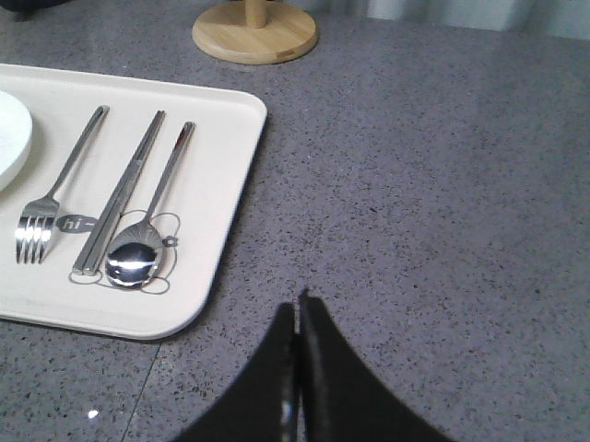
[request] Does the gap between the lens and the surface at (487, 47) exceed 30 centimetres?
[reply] Yes.
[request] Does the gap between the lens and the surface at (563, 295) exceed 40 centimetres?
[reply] No.
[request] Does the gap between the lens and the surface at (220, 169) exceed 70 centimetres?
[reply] No.
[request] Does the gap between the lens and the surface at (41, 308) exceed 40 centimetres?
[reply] No.
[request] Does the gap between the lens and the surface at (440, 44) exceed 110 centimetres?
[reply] No.
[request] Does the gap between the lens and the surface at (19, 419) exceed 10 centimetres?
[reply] Yes.
